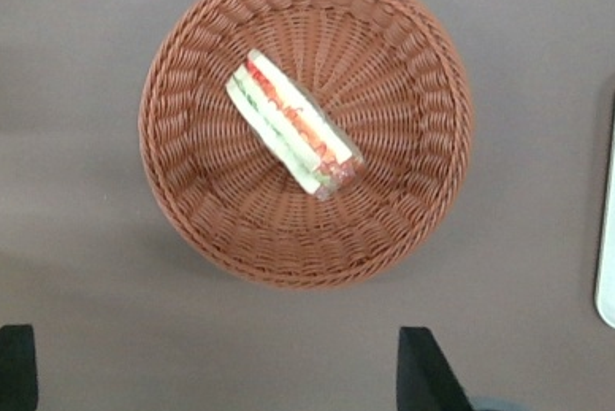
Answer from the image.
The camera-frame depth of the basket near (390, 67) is 57.2cm.
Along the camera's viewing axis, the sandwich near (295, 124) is 49.7cm out.
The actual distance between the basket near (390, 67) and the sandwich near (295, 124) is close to 13.0cm.
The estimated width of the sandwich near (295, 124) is 5.2cm.
